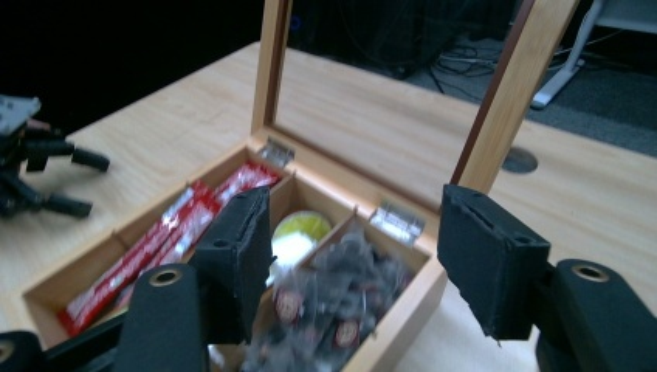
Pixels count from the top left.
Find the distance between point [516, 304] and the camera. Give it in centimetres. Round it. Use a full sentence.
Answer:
The distance from the camera to point [516, 304] is 7 centimetres.
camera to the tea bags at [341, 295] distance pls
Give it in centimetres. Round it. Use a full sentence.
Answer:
The depth of the tea bags at [341, 295] is 22 centimetres.
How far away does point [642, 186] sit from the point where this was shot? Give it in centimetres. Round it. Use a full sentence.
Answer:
The distance from the camera to point [642, 186] is 35 centimetres.
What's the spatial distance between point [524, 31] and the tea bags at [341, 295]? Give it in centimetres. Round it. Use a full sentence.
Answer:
Between point [524, 31] and the tea bags at [341, 295], the distance is 19 centimetres.
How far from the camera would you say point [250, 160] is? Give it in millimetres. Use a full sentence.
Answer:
The camera is separated from point [250, 160] by 341 millimetres.
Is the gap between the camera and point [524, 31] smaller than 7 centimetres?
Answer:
no
